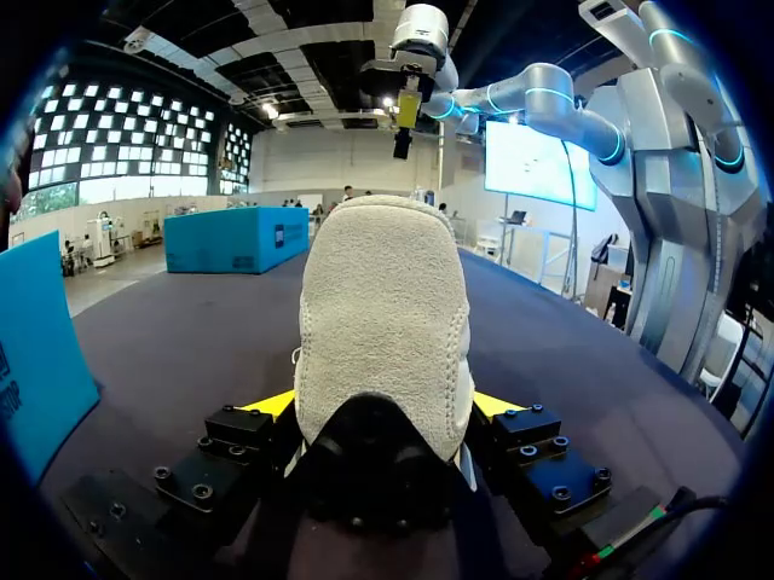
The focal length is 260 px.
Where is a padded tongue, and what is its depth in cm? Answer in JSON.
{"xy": [385, 331], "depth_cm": 8.0}
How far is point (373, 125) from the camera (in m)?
6.174
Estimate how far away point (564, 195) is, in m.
1.572
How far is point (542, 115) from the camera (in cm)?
36.6
